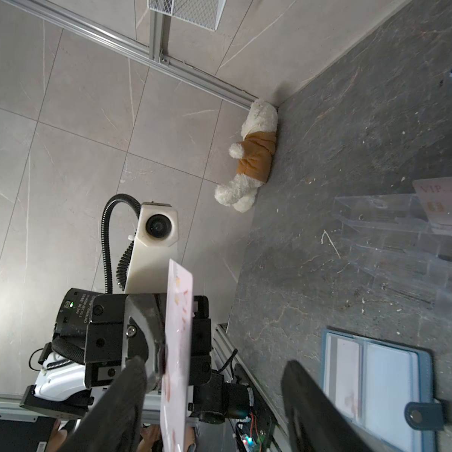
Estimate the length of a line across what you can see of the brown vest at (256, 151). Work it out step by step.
True span: about 12.5 cm
Edge pixels: (254, 178), (258, 132)
Apparent span = sqrt((258 - 254)^2 + (178 - 132)^2) = 46 px
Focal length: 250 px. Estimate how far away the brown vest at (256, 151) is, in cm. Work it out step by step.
Depth = focal length * true span / apparent span = 250 * 12.5 / 46 = 67.9 cm
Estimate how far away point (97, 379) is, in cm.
19.9
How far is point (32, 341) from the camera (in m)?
0.74
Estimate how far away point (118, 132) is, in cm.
78.1
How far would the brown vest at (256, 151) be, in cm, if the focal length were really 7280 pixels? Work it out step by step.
Depth = focal length * true span / apparent span = 7280 * 12.5 / 46 = 1978.3 cm
